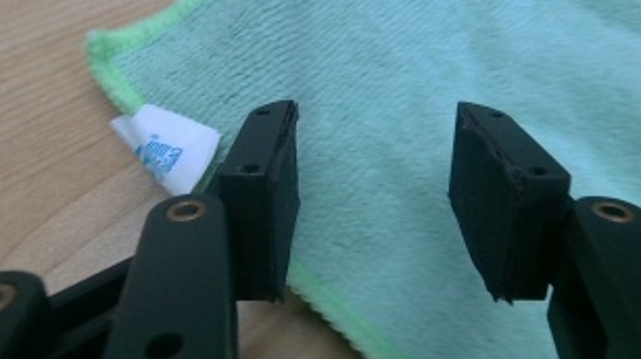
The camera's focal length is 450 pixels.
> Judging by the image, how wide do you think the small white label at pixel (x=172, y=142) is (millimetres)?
14 mm
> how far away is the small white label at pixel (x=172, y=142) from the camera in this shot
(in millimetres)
100 mm
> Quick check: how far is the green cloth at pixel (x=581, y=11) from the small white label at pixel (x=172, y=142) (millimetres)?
145 mm
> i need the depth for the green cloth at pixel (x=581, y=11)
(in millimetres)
160 mm
